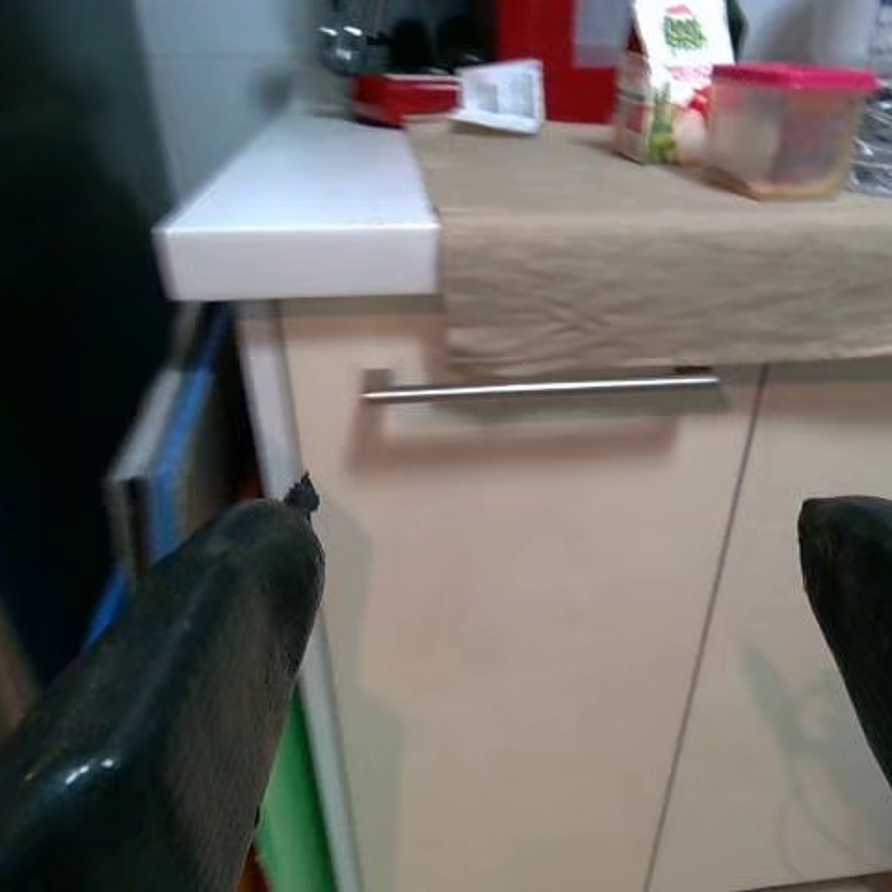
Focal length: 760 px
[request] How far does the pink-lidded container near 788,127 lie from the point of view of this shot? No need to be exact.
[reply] 40 centimetres
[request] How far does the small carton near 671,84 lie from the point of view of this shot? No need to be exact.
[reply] 50 centimetres
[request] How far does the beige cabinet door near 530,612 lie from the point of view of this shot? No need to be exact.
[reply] 53 centimetres
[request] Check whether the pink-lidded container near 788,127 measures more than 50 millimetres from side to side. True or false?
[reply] true
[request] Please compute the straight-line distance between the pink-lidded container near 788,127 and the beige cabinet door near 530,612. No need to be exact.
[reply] 34 centimetres
